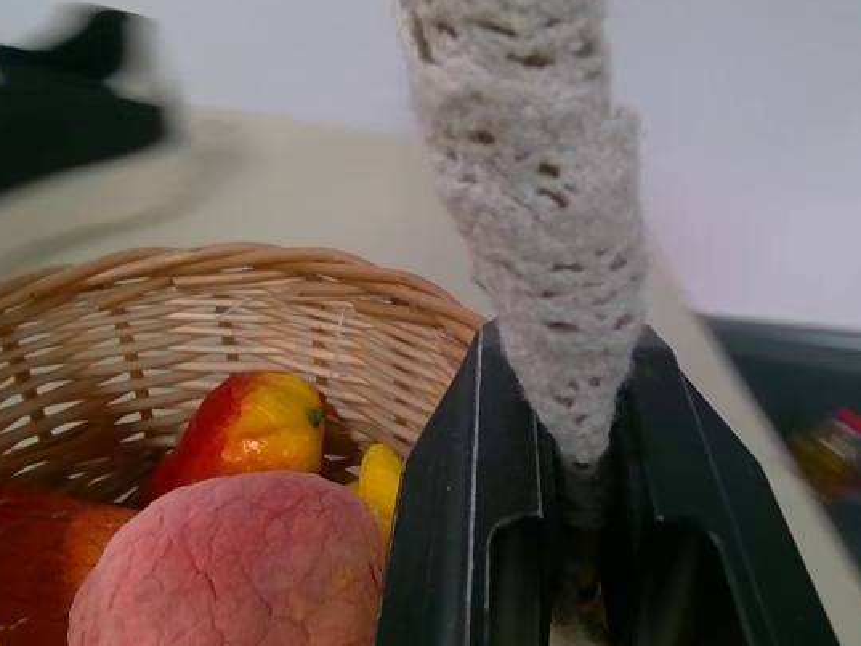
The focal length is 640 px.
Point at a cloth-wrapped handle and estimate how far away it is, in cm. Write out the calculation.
Pixel: (537, 220)
Opposite edges: (453, 217), (638, 171)
Size in the image = √((638 − 453)² + (217 − 171)²) = 191 px
Actual size ≈ 1.8 cm
Depth = focal length × actual size / size in the image = 640 × 1.8 / 191 = 6.0 cm
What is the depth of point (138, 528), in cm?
13.4
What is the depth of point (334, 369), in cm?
22.0
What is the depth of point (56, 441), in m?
0.201
